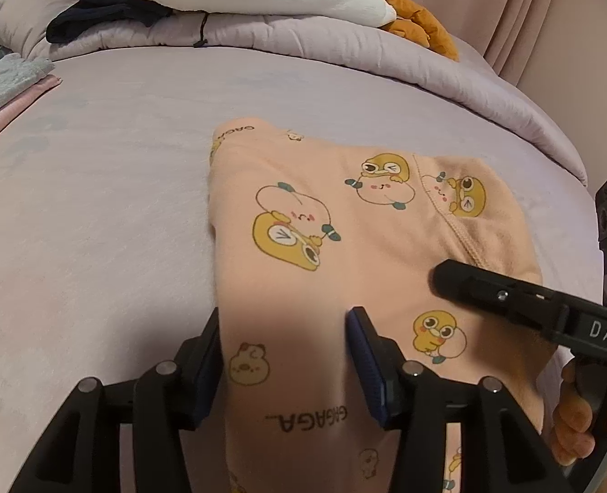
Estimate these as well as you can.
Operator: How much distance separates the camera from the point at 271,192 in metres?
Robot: Around 0.119 m.
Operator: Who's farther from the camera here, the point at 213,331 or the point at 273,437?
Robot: The point at 213,331.
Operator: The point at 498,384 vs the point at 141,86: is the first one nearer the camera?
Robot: Yes.
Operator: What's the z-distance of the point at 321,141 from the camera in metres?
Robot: Around 0.163 m.
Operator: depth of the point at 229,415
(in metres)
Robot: Around 0.074 m.
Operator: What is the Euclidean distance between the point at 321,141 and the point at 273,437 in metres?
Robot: Around 0.154 m.
